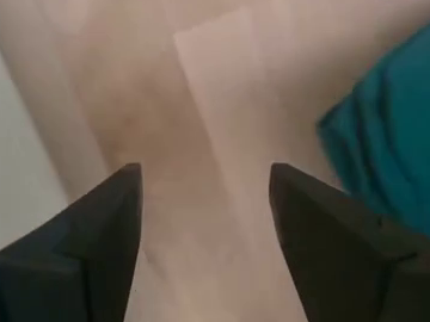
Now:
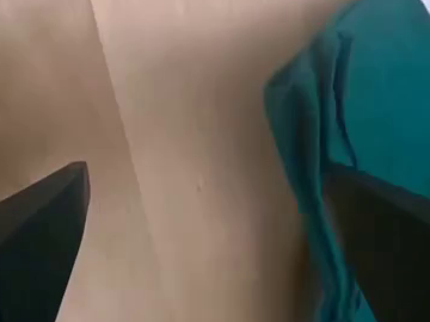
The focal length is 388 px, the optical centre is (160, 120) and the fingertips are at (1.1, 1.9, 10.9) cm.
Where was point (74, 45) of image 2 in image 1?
[172, 95]
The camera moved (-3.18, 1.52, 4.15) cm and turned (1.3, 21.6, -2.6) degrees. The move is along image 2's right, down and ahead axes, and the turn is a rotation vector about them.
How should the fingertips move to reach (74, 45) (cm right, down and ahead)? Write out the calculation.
In image 1: (172, 95)
Lens distortion: small
With the camera's turn undone = (172, 95) rotated by (-1.3, -21.6, 2.6) degrees = (21, 100)
Parallax in y = 100 - 45 = 55 px
Pixels from centre = 100 - 120 = -20 px
Depth = (focal length * move down - pixels from centre * move ahead) / parallax = (388 * 1.52 - (-20) * 4.15) / 55 = (589.76 - (-83)) / 55 = 672.76 / 55 = 12.2 cm
Right of the camera = (x - centre x) * depth / focal length = (74 - 160) * 12.2 / 388 = -2.7 cm
Down from the camera = (y - centre y) * depth / focal length = (45 - 120) * 12.2 / 388 = -2.4 cm
Offset = (right, down, depth) - fingertips = (-2.7, -2.4, 12.2) - (1.1, 1.9, 10.9) = (-3.8, -4.3, 1.3) cm
Would closing now pinch that exact spot? no
